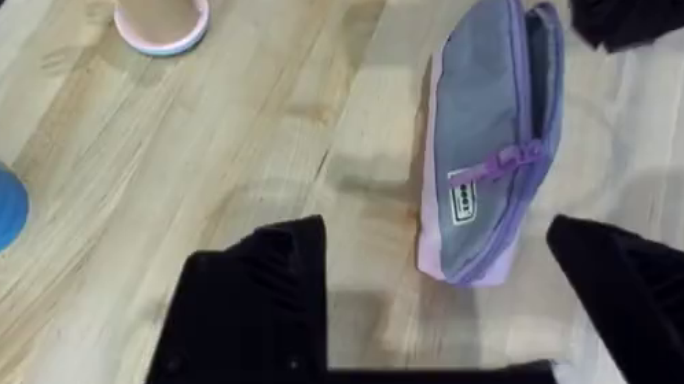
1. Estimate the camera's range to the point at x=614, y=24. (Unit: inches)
10.2 inches
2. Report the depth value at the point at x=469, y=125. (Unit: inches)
14.5 inches
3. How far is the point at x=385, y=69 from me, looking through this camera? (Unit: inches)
17.7 inches
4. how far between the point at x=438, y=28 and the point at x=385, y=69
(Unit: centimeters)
6.9 centimeters
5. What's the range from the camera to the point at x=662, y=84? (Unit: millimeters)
472 millimeters
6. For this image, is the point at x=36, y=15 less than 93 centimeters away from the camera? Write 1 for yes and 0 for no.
1
